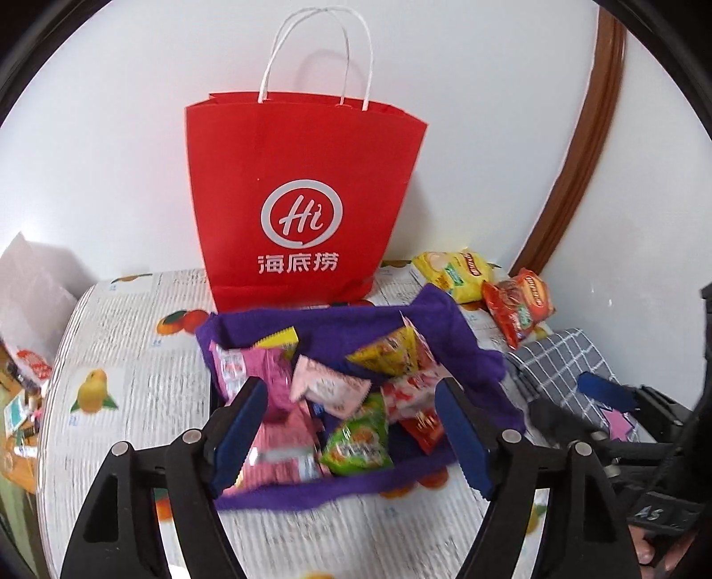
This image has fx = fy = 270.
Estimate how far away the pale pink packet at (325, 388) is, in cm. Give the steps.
Real size ≈ 7.3 cm
Endpoints: (292, 376), (362, 402)
Apparent size = √((362 − 292)² + (402 − 376)²) = 75 px
Distance from the camera = focal length × real size / apparent size = 270 × 7.3 / 75 = 26.3 cm
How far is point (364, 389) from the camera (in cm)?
26.7
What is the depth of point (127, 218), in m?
0.295
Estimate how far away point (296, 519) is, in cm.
19.4
